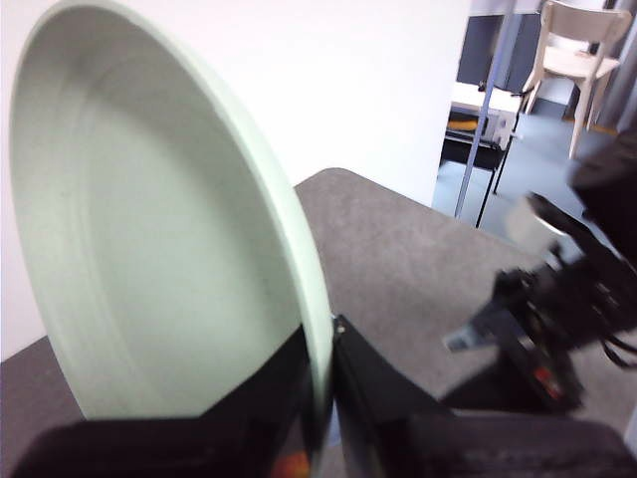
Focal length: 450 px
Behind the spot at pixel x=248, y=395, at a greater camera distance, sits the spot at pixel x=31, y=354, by sixty-six centimetres.
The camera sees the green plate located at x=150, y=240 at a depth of nineteen centimetres.
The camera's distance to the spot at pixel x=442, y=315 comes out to eighty centimetres.
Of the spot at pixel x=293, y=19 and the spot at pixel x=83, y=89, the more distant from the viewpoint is the spot at pixel x=293, y=19.
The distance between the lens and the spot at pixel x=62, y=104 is eighteen centimetres.
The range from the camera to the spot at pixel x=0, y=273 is sixty-six centimetres.
